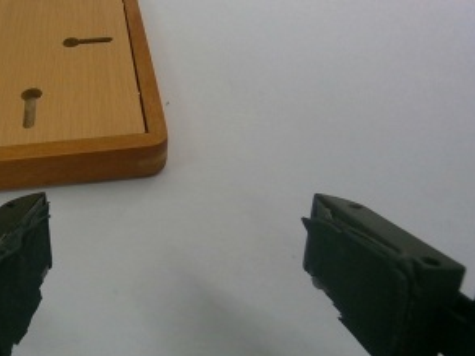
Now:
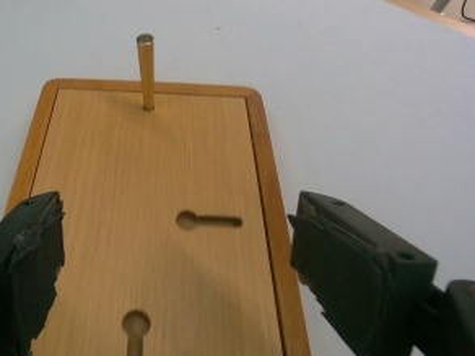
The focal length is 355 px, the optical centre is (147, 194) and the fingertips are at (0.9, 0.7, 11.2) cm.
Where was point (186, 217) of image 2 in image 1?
[70, 41]
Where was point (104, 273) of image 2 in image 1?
[8, 75]
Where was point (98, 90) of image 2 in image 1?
out of view
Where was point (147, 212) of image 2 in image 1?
[40, 41]
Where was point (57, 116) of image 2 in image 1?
out of view
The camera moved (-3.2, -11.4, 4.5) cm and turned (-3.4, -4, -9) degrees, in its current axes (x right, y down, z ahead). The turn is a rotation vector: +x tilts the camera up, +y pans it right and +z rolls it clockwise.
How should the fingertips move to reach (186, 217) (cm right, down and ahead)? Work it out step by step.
Match in image 1: (70, 41)
Lens distortion: small
With the camera's turn undone = (70, 41) rotated by (3.4, 4, 9) degrees = (121, 9)
Disparity in y = 9 - 217 = -208 px
Pixels from centre = 9 - 194 = -185 px
Depth = (focal length · move down - pixels from centre · move ahead) / disparity = (355 · (-11.4) - (-185) · 4.5) / (-208) = (-4047 - (-832.5)) / (-208) = -3214.5 / (-208) = 15.5 cm
Right of the camera = (x - centre x) · depth / focal length = (186 - 147) · 15.5 / 355 = 1.7 cm
Down from the camera = (y - centre y) · depth / focal length = (217 - 194) · 15.5 / 355 = 1.0 cm
From the fingertips = (right, down, depth) - fingertips = (1.7, 1.0, 15.5) - (0.9, 0.7, 11.2) = (0.8, 0.3, 4.3) cm
Between the fingers? no
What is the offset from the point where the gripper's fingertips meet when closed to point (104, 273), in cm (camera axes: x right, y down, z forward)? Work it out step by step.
Match in image 1: (8, 75)
Lens distortion: small
With the camera's turn undone = (8, 75) rotated by (3.4, 4, 9) degrees = (55, 36)
Disparity in y = 36 - 273 = -237 px
Pixels from centre = 36 - 194 = -158 px
Depth = (focal length · move down - pixels from centre · move ahead) / disparity = (355 · (-11.4) - (-158) · 4.5) / (-237) = (-4047 - (-711)) / (-237) = -3336 / (-237) = 14.1 cm
Right of the camera = (x - centre x) · depth / focal length = (104 - 147) · 14.1 / 355 = -1.7 cm
Down from the camera = (y - centre y) · depth / focal length = (273 - 194) · 14.1 / 355 = 3.1 cm
From the fingertips = (right, down, depth) - fingertips = (-1.7, 3.1, 14.1) - (0.9, 0.7, 11.2) = (-2.6, 2.4, 2.9) cm
Between the fingers? no
